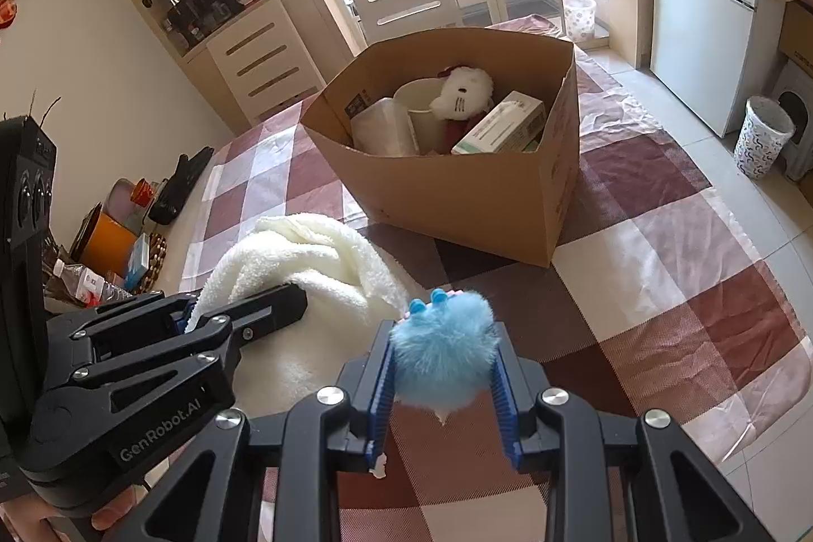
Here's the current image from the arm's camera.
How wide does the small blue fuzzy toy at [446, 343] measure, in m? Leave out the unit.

0.030

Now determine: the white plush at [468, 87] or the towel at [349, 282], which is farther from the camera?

white plush

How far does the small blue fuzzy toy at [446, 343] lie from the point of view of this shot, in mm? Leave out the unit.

98

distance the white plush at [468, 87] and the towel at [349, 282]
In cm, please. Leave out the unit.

23.6

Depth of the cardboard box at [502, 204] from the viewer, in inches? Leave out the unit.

10.2

